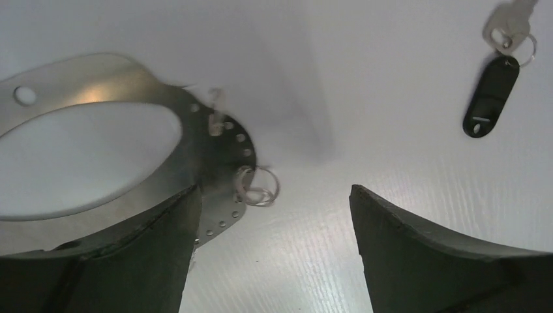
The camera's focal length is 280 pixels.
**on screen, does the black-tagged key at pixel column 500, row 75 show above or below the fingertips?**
above

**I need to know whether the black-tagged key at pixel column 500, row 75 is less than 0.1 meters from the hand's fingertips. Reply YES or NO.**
NO

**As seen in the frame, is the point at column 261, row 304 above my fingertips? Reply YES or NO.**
NO

